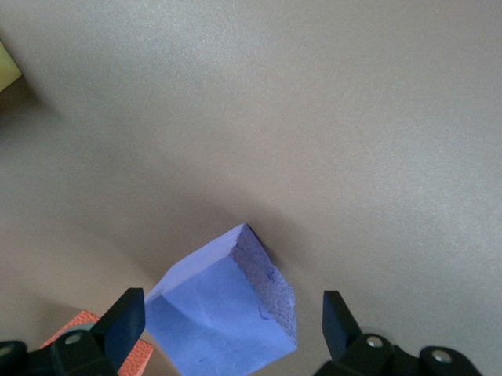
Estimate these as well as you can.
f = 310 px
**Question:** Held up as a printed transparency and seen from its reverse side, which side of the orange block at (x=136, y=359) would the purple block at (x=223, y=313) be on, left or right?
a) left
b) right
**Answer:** a

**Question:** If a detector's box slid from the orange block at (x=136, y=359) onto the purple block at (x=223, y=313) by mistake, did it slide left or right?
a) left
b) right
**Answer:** b

